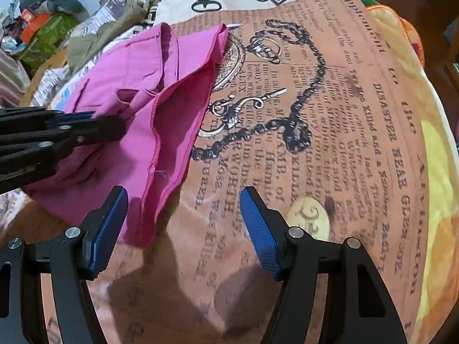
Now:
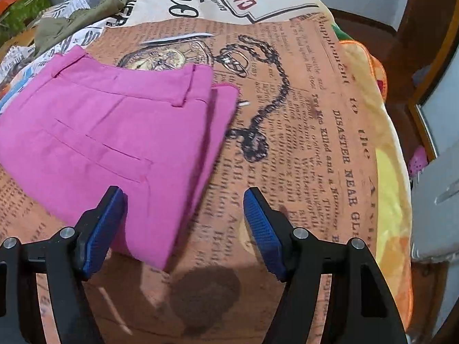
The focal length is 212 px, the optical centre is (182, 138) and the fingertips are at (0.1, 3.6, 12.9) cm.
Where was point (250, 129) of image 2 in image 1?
[290, 118]
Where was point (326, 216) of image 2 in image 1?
[374, 203]
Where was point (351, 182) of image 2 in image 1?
[400, 162]
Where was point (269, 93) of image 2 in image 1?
[306, 75]
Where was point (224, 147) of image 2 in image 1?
[266, 140]
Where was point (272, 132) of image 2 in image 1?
[314, 117]
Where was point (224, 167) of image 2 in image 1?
[266, 161]
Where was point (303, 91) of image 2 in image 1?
[340, 69]
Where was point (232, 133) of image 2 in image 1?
[272, 124]
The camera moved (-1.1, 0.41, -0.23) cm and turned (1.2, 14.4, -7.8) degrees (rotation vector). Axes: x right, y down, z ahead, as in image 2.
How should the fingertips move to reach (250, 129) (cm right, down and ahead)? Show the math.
Same point in image 1: (290, 118)
Lens distortion: too large to triangulate
Estimated depth ~ 17.9 cm
Right of the camera ~ 5.9 cm
Down from the camera ~ -0.8 cm
From the fingertips = (right, down, depth) - fingertips = (5.9, -0.8, 17.9) - (0.1, 3.6, 12.9) = (5.8, -4.4, 5.0) cm
If I closed now, would that point be between the fingertips? no
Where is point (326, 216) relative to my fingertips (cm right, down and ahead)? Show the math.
Same point in image 1: (374, 203)
Lens distortion: too large to triangulate
Estimated depth ~ 13.6 cm
Right of the camera ~ 11.8 cm
Down from the camera ~ 6.3 cm
From the fingertips = (right, down, depth) - fingertips = (11.8, 6.3, 13.6) - (0.1, 3.6, 12.9) = (11.7, 2.7, 0.7) cm
If I closed now, would that point be between the fingertips? no
